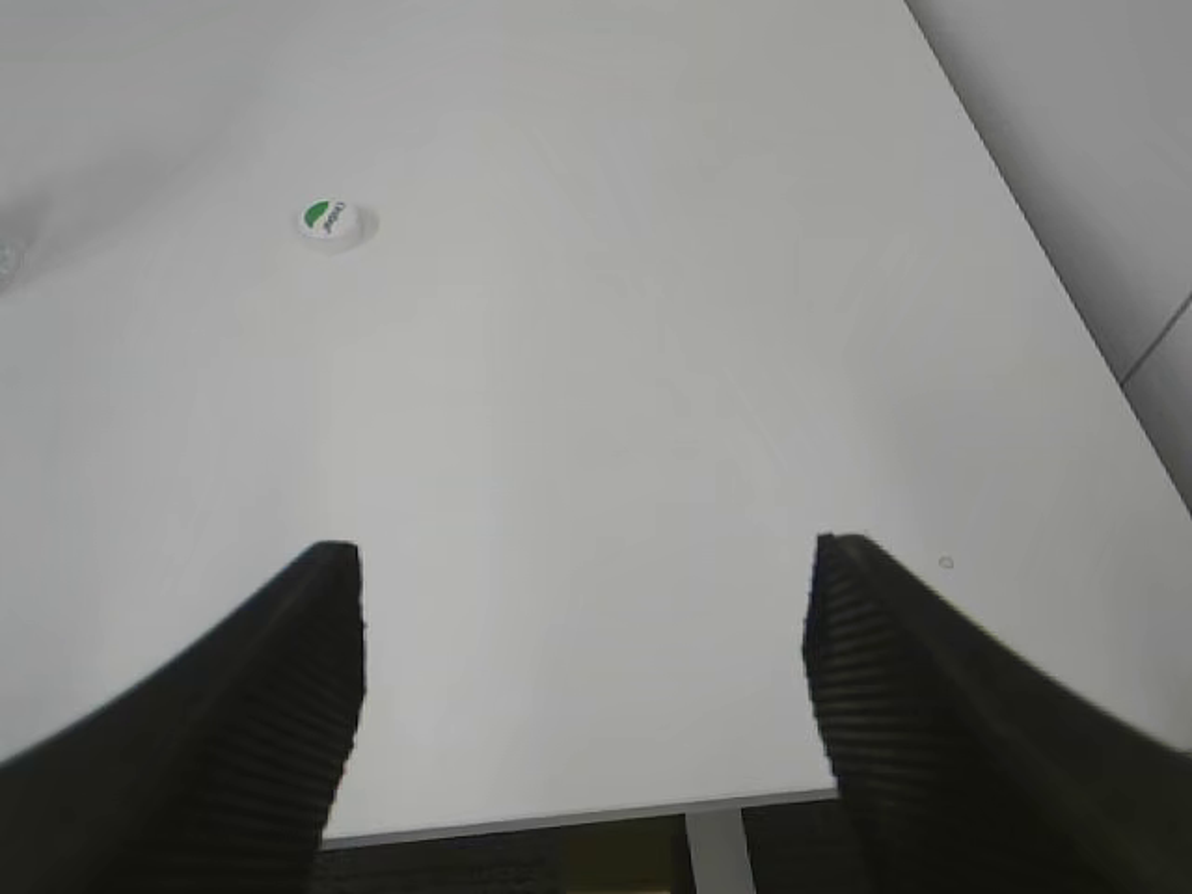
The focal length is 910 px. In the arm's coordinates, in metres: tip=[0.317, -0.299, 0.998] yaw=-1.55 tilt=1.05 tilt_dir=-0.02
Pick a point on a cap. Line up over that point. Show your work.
Cap: pixel (330, 222)
Spot straight below the gripper: (528, 874)
Gap right in the picture ≈ -0.102 m
Gap up in the picture ≈ 0.281 m
Picture right, in the arm's axes = (cos(yaw), sin(yaw)) = (cos(-1.55), sin(-1.55)) = (0.021, -1.000)
Picture up, in the arm's axes = (-sin(yaw), cos(yaw)) = (1.000, 0.021)
Move = gap right × picture right + gap up × picture up = -0.102 × (0.021, -1.000) + 0.281 × (1.000, 0.021) = (0.279, 0.108) m
Target = tip + move = (0.317, -0.299) + (0.279, 0.108) = (0.596, -0.191) m
Length of the move = √(0.279² + 0.108²) = 0.299 m
Lined up before moving (within 0.02 m)? 0.299 ≥ 0.02, so no
